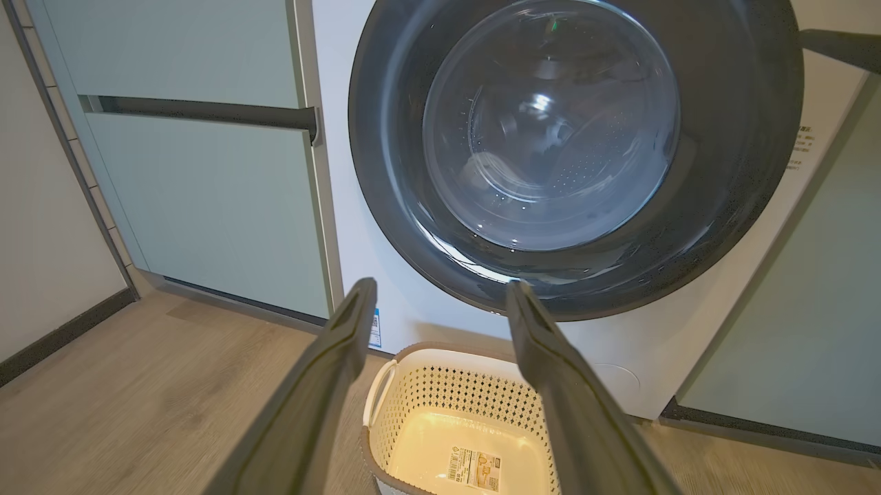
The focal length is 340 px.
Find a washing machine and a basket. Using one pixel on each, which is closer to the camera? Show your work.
Washing machine: at (564, 133), depth ~ 40.5 cm
Basket: at (454, 432), depth ~ 58.0 cm
Compare the depths: 40.5 < 58.0
Answer: washing machine
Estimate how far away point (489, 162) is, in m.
0.456
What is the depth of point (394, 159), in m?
0.461
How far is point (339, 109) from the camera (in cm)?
46.2
